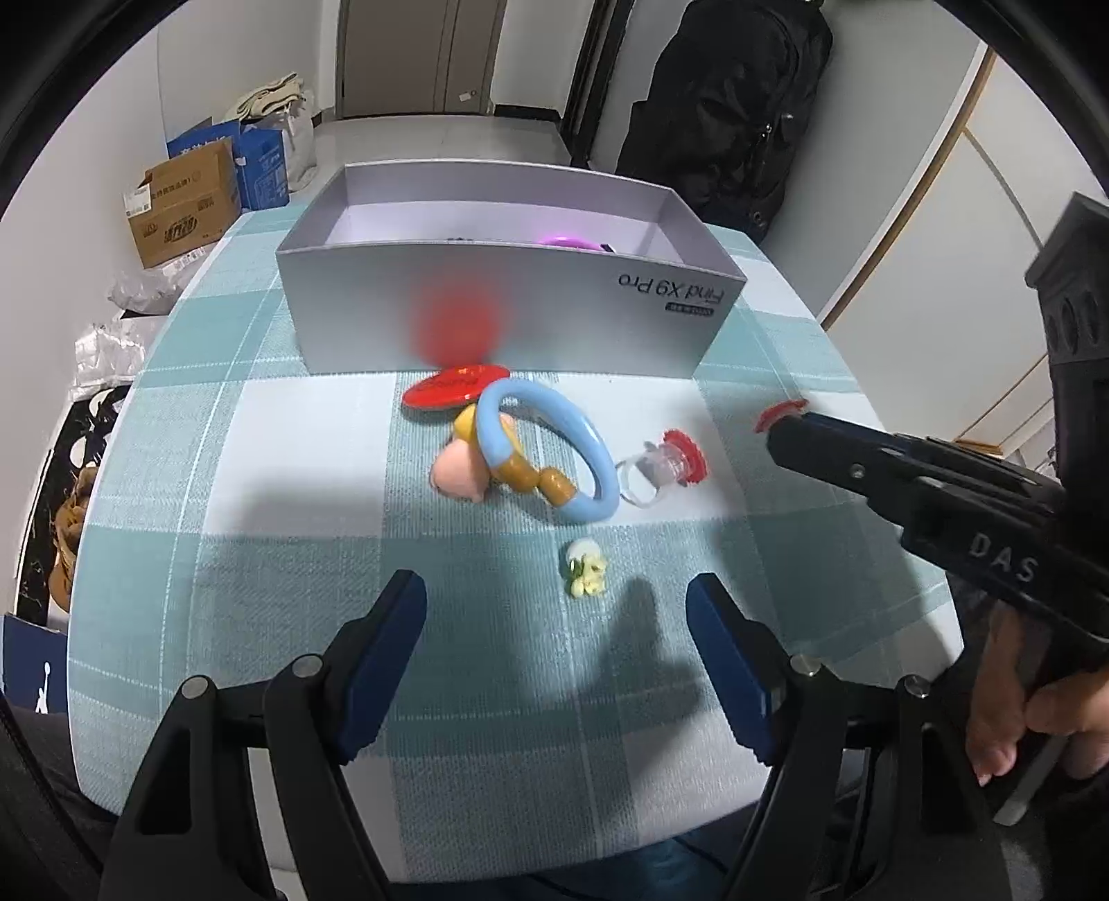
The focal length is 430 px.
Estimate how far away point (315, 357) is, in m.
0.15
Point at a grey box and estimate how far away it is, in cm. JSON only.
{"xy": [414, 264], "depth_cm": 12.7}
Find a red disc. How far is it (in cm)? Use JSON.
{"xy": [456, 386], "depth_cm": 14.7}
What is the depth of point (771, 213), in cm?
40.7
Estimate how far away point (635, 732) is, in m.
0.11
